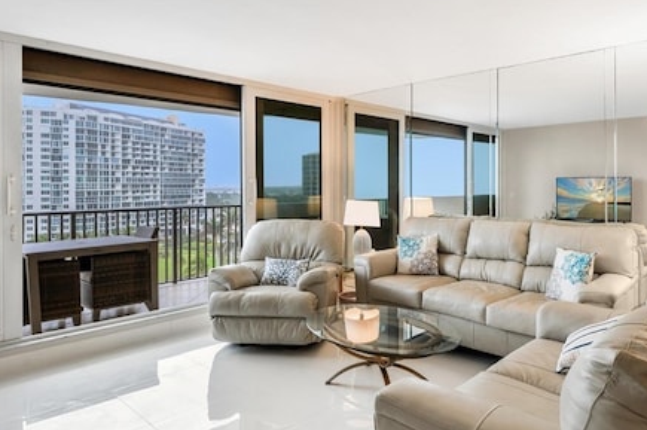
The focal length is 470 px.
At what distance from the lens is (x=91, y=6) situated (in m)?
3.16

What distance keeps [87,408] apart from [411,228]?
309 centimetres

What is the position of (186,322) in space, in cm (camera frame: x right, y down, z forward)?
(-124, 100, 449)

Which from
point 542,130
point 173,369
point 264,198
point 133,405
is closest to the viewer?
point 133,405

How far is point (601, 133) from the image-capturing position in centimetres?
370

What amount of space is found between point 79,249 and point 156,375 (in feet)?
5.55

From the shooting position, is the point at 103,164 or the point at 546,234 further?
the point at 103,164

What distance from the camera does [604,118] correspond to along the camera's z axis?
3682 mm

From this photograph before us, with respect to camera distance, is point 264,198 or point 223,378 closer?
point 223,378

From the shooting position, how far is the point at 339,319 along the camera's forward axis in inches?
126

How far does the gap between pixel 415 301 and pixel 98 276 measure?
295 cm

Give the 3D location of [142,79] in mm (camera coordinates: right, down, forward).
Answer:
(-1548, -1160, 4435)

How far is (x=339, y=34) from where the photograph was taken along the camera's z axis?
355 cm

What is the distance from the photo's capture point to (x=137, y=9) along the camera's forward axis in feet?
10.4

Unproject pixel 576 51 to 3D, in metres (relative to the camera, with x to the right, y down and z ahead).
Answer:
(2.01, -1.29, 3.64)

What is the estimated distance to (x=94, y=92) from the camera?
435cm

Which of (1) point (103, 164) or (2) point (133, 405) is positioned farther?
(1) point (103, 164)

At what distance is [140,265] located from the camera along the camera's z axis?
4.93m

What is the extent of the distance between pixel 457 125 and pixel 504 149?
0.62 meters

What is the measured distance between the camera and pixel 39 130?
18.1 ft

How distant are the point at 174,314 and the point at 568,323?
133 inches

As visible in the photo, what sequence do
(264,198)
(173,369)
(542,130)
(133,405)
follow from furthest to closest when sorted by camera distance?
(264,198) > (542,130) > (173,369) > (133,405)

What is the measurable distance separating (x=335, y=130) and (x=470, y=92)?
1821 millimetres
